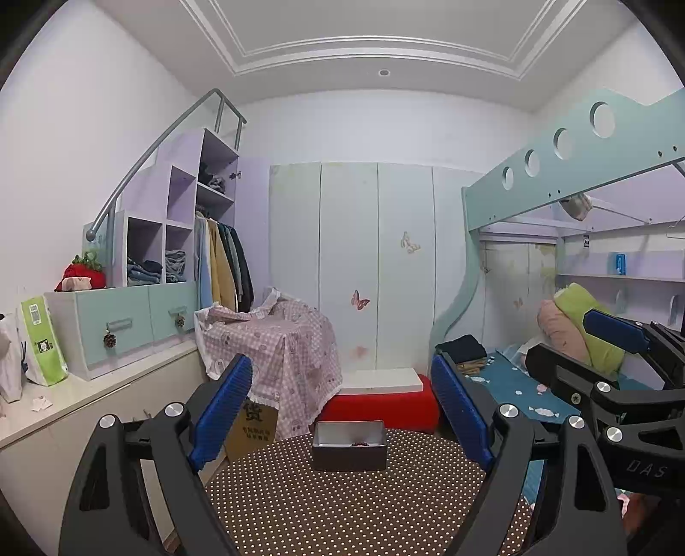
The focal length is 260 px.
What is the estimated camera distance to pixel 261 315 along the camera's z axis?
5.312 ft

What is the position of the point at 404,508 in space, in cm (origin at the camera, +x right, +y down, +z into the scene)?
(10.2, 37.4, 32.0)

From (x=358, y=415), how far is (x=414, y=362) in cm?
59.7

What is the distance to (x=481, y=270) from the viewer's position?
176.3 centimetres

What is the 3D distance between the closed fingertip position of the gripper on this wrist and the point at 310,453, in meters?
0.50

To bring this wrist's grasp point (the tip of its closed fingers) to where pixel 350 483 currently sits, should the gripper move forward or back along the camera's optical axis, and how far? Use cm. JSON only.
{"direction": "forward", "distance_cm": 26.6}

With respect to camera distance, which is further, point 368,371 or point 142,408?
point 368,371

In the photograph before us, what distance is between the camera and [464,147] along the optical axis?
1.76 meters

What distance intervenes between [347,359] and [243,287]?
2.912ft

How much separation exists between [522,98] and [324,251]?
7.655 feet

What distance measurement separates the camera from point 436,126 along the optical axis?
177.0 cm

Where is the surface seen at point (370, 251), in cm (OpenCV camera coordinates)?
(18.3, -24.0, 181.9)

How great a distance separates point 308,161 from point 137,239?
133.4 centimetres

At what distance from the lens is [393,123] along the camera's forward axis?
5.878 ft

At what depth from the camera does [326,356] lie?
5.127 feet

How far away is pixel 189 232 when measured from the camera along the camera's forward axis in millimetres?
1248

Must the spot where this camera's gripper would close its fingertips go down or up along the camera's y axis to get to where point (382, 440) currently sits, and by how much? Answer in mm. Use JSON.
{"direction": "down", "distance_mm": 271}

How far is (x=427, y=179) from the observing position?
1767mm

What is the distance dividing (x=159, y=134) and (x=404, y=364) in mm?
2381

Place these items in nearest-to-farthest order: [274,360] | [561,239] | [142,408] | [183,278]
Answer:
[142,408] → [274,360] → [183,278] → [561,239]

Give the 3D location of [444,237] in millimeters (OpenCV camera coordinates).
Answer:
(721, -352, 1776)

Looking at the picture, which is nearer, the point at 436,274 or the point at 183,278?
the point at 183,278

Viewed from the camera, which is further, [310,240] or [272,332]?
[310,240]

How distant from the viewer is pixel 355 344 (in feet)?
6.09

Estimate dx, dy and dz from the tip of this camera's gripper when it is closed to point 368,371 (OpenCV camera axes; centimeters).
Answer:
(17.7, 57.4, 169.0)

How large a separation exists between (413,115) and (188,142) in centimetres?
168.5

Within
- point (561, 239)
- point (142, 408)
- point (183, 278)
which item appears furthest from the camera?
point (561, 239)
